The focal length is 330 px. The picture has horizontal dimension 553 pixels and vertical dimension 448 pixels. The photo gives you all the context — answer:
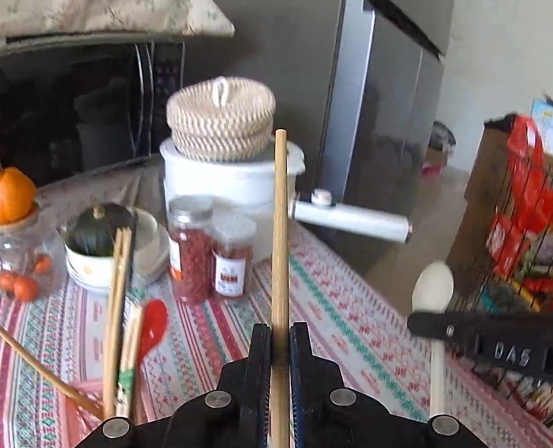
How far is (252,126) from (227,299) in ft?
0.795

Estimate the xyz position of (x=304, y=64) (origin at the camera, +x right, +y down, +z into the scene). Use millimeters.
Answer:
(58, -339, 642)

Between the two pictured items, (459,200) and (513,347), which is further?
(459,200)

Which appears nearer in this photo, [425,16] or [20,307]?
[20,307]

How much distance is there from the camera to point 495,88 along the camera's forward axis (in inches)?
83.05

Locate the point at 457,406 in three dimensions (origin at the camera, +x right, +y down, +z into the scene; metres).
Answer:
(0.224, 0.221, 0.319)

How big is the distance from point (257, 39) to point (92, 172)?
464 mm

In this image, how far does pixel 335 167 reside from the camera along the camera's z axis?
2.229 ft

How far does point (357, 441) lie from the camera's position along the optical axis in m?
0.058

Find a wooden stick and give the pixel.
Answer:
[280,231]

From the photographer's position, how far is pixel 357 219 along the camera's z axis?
0.539 m

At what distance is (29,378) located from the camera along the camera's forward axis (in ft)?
0.924

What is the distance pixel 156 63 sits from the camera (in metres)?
0.553

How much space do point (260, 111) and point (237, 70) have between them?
37.7cm

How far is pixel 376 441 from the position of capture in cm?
5.7

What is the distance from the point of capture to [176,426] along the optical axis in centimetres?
6.2

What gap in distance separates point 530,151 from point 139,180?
0.728m
